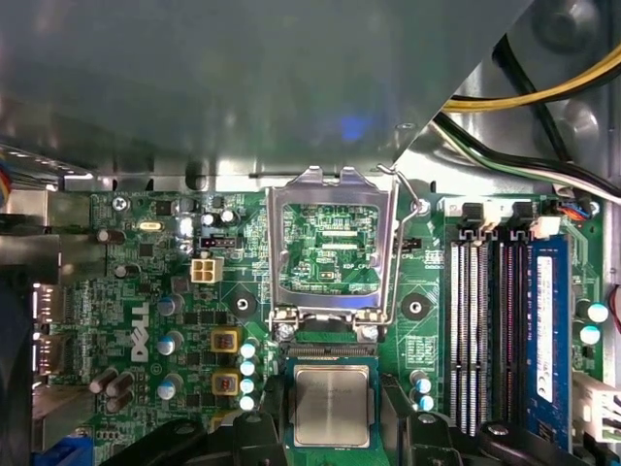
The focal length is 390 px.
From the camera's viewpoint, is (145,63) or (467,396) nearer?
(145,63)

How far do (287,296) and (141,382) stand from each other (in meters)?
0.077

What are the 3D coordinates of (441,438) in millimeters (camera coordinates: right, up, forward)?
(35, -54, 102)

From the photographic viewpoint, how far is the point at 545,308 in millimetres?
143

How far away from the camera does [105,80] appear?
0.075 metres

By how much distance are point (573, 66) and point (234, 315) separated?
192mm

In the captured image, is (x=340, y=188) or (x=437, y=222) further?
(x=437, y=222)

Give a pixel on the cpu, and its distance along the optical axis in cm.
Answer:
(332, 402), 14.9 cm

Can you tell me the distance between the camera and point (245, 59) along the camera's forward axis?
0.066 m

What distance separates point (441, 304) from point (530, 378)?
0.143ft

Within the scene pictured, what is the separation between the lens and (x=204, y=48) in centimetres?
6.2

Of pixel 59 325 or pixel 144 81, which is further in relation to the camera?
pixel 59 325

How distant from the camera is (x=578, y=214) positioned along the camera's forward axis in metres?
0.150

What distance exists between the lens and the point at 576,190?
16.1 cm

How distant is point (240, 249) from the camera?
169 millimetres

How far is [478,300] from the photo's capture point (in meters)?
0.163

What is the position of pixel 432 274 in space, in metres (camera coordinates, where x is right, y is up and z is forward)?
(0.053, -0.016, 0.166)

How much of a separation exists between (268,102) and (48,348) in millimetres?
154

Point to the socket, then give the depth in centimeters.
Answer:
(330,352), 15.5 centimeters
